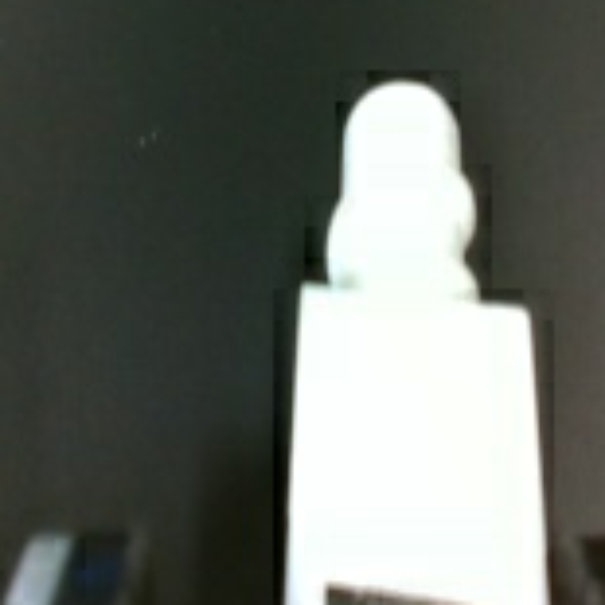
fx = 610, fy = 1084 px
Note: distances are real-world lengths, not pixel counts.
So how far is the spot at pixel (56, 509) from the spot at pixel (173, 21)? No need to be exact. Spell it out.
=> six centimetres
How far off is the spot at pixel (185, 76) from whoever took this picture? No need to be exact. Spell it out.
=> thirteen centimetres
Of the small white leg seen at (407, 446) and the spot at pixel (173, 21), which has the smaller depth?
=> the small white leg seen at (407, 446)
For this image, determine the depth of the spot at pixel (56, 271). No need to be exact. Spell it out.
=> twelve centimetres
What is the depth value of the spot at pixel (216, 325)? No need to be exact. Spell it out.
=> eleven centimetres
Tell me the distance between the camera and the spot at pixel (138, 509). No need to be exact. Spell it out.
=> eleven centimetres
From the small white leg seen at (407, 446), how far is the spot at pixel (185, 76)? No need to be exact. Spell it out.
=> eight centimetres
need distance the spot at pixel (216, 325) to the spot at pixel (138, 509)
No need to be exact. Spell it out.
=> two centimetres
